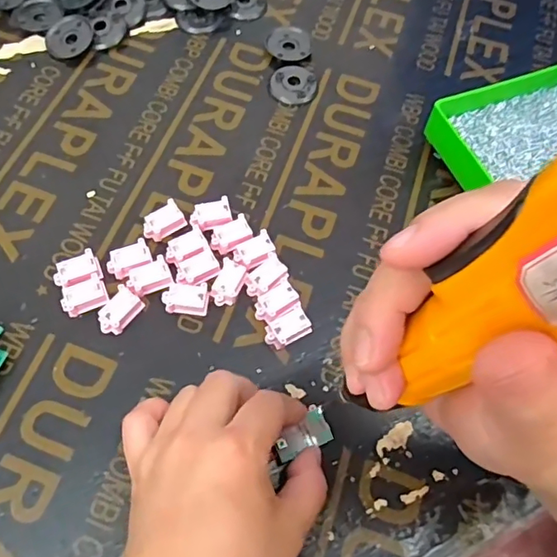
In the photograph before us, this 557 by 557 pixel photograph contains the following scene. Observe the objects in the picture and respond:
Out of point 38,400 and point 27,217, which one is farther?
point 27,217

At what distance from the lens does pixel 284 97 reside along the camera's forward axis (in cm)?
43.3

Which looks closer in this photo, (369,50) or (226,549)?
(226,549)

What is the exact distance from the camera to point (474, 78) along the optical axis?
1.524ft

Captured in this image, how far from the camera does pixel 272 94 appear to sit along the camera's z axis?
1.426 ft

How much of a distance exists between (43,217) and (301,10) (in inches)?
11.92

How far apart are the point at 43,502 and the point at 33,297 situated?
4.96 inches

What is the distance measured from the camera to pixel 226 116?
421mm

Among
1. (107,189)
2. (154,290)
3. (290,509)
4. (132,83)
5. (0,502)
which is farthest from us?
(132,83)

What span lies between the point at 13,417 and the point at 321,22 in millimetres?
412

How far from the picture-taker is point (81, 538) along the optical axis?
0.947ft

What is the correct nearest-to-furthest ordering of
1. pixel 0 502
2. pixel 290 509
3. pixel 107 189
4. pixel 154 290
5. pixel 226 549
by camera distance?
1. pixel 226 549
2. pixel 290 509
3. pixel 0 502
4. pixel 154 290
5. pixel 107 189

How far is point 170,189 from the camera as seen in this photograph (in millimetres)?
386

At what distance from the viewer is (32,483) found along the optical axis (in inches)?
11.73

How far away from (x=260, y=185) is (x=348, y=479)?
21.1 cm

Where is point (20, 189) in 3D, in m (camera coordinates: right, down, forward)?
(-0.190, -0.065, 0.375)

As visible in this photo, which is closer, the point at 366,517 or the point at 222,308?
the point at 366,517

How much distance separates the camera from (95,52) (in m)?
0.439

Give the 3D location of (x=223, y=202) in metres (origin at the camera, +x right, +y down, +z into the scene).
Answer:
(-0.039, -0.055, 0.370)

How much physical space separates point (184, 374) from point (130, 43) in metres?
0.302

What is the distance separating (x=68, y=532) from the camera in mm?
289

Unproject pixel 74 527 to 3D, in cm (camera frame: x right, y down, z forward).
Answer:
(-11.1, 13.5, 29.0)

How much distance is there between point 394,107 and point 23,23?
333 mm
